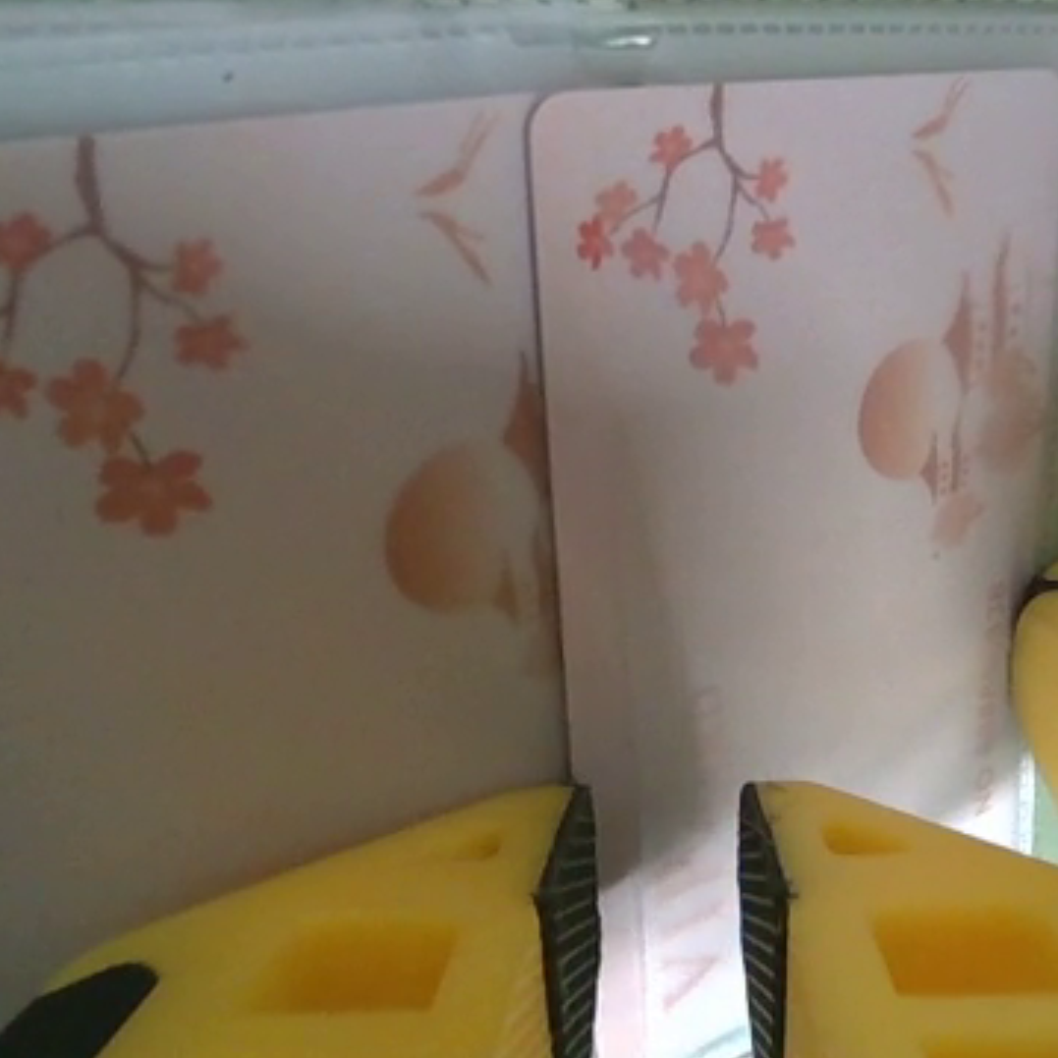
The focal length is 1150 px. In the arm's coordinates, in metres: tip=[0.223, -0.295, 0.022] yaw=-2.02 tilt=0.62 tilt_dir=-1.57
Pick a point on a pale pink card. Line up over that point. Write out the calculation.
Pale pink card: at (800, 275)
Going straight down, the gripper lands at: (638, 809)
Offset right in the image ≈ 0.016 m
Offset up in the image ≈ 0.044 m
Image right, in the arm's axes = (cos(yaw), sin(yaw)) = (cos(-2.02), sin(-2.02)) = (-0.434, -0.901)
Image up, in the arm's axes = (-sin(yaw), cos(yaw)) = (0.901, -0.434)
Move = offset right × image right + offset up × image up = 0.016 × (-0.434, -0.901) + 0.044 × (0.901, -0.434) = (0.033, -0.034) m
Goal = tip + move = (0.223, -0.295) + (0.033, -0.034) = (0.256, -0.329) m
Distance to move = √(0.033² + (-0.034)²) = 0.047 m
Lined up before the move (within 0.02 m)? 0.047 ≥ 0.02, so no
